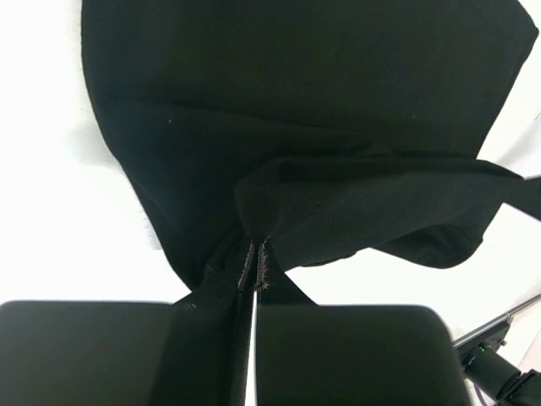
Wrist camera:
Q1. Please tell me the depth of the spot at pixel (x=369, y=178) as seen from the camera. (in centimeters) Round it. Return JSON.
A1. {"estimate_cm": 23}

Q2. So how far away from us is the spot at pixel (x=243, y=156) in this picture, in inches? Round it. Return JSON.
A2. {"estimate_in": 7}

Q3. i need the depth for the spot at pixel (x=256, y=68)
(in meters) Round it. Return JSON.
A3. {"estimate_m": 0.18}

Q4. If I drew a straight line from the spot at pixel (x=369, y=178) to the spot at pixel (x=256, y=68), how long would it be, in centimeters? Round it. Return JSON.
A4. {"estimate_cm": 11}

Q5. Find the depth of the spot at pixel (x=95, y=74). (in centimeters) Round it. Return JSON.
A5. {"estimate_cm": 14}

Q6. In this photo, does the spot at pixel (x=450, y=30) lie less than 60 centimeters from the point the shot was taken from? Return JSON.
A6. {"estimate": true}

